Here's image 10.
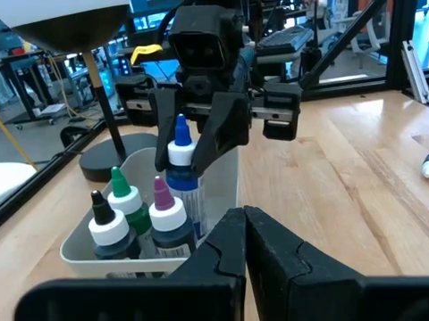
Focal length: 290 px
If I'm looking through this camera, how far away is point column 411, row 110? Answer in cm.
55.5 cm

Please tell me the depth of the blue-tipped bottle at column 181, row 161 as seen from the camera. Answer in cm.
23.3 cm

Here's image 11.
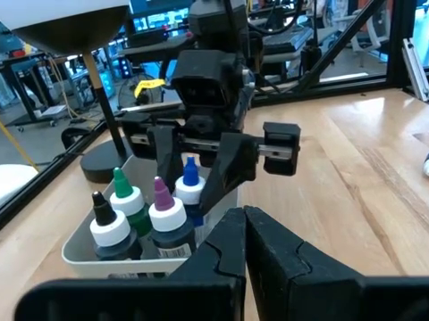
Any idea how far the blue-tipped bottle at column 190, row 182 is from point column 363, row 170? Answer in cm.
27.2 cm

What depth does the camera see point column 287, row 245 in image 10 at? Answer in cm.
7.2 cm

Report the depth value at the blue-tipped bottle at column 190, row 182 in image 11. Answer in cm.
24.2 cm

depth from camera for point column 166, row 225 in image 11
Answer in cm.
21.7 cm

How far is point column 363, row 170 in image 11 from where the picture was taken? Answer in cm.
39.5 cm

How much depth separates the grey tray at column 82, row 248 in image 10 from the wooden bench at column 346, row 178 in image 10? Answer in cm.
14.7 cm

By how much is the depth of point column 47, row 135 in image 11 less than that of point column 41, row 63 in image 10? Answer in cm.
64.8 cm

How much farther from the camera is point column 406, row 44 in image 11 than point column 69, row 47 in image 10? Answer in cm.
20.5 cm

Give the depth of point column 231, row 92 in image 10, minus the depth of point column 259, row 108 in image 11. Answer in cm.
-44.2 cm

